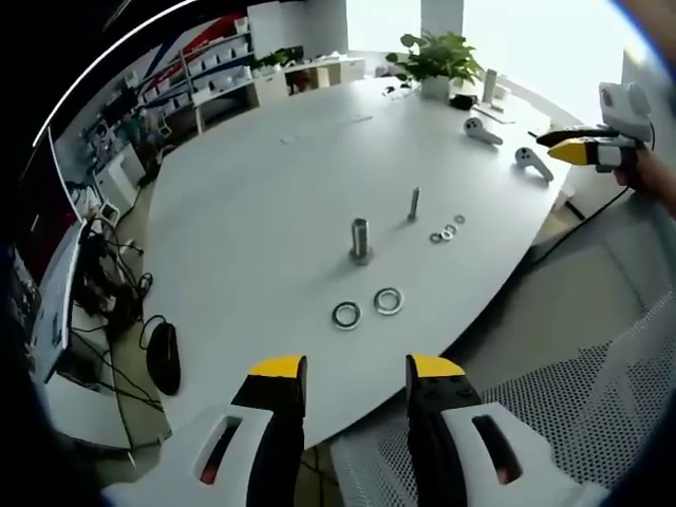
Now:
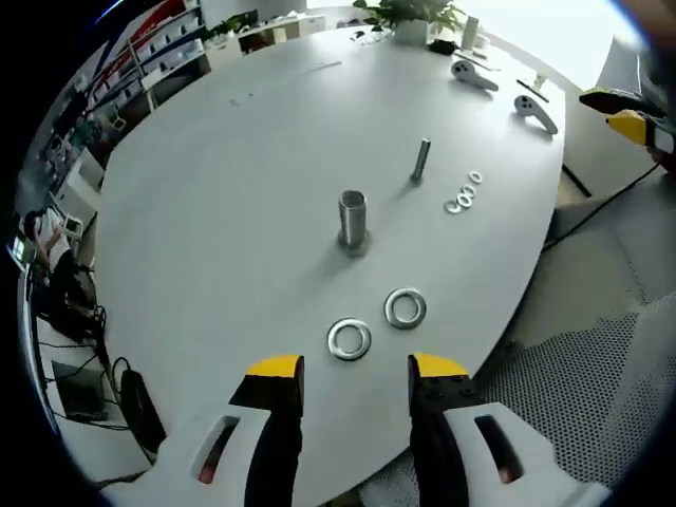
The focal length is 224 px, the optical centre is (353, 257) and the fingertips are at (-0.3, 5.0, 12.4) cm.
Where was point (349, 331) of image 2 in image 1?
[347, 311]
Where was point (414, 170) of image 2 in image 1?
[410, 211]
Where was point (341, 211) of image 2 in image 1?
[353, 232]
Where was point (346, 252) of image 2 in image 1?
[354, 261]
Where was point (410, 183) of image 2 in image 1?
[407, 220]
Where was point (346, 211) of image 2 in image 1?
[355, 229]
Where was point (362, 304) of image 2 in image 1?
[359, 296]
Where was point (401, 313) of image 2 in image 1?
[386, 304]
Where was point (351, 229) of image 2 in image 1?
[359, 245]
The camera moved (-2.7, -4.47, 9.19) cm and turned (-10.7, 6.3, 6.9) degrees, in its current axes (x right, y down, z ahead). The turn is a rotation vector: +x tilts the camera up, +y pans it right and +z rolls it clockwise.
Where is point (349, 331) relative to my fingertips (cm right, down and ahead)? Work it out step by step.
In image 1: (347, 311)
Lens distortion: small
Without the rotation = (347, 311) rotated by (10.7, -6.3, -6.9) degrees = (327, 270)
Disparity in y = 270 - 331 = -61 px
Pixels from centre = 270 - 257 = 13 px
Depth = (focal length * move down - pixels from centre * move ahead) / disparity = (224 * (-4.47) - 13 * 9.19) / (-61) = (-1001.28 - 119.47) / (-61) = -1120.75 / (-61) = 18.4 cm
Right of the camera ~ -0.4 cm
Down from the camera ~ 6.3 cm
Offset = (right, down, depth) - fingertips = (-0.4, 6.3, 18.4) - (-0.3, 5.0, 12.4) = (-0.1, 1.3, 6.0) cm
Would closing now pinch that exact spot? no
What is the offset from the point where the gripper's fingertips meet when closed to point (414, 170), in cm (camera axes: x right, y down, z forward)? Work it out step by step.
In image 1: (410, 211)
Lens distortion: small
Without the rotation = (410, 211) rotated by (10.7, -6.3, -6.9) degrees = (378, 161)
Disparity in x = 378 - 414 = -36 px
Pixels from centre = 378 - 353 = 25 px
Depth = (focal length * move right - pixels from centre * move ahead) / disparity = (224 * (-2.7) - 25 * 9.19) / (-36) = (-604.8 - 229.75) / (-36) = -834.55 / (-36) = 23.2 cm
Right of the camera ~ 6.8 cm
Down from the camera ~ -9.8 cm
Offset = (right, down, depth) - fingertips = (6.8, -9.8, 23.2) - (-0.3, 5.0, 12.4) = (7.1, -14.8, 10.8) cm
Would closing now pinch that exact spot? no
